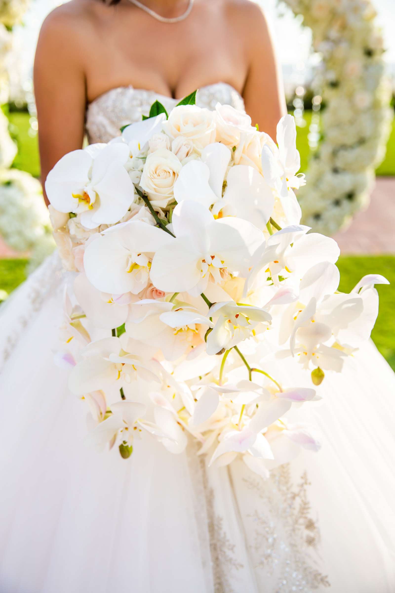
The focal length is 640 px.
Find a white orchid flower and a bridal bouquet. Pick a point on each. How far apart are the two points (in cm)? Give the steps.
White orchid flower: pixel (202, 250), depth ~ 59.4 cm
Bridal bouquet: pixel (199, 286), depth ~ 60.4 cm
Gap in the image plane ~ 3.3 cm
Depth gap = 60.4 - 59.4 = 1.0 cm
Total distance = sqrt(gap in the image plane**2 + depth gap**2) = sqrt(3.3**2 + 1.0**2) = 3.4 cm
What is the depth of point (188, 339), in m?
0.626
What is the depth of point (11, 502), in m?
0.764
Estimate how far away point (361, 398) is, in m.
0.856
